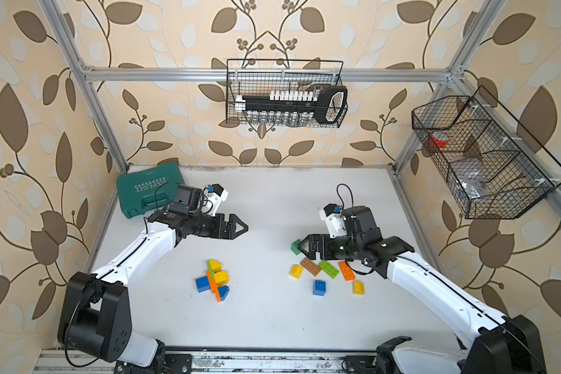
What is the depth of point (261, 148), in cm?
118.8
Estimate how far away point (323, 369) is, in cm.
76.3
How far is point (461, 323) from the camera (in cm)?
44.9
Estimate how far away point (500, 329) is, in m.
0.431
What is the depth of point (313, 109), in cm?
86.0
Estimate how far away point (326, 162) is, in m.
1.246
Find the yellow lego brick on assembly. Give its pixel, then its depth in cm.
(222, 277), 89.6 cm
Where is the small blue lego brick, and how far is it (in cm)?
(203, 284), 88.2 cm
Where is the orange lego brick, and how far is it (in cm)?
(214, 287), 87.4 cm
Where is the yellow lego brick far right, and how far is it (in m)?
(358, 287), 0.874 m
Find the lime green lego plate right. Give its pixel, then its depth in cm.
(327, 267), 93.4 cm
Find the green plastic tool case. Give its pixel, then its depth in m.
(141, 192), 1.089 m
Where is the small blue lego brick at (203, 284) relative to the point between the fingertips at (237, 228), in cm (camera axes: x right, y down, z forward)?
-10.5, 17.5, 4.3
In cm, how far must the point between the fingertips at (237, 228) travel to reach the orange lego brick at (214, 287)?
19.8
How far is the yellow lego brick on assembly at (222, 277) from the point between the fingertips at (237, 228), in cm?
17.7
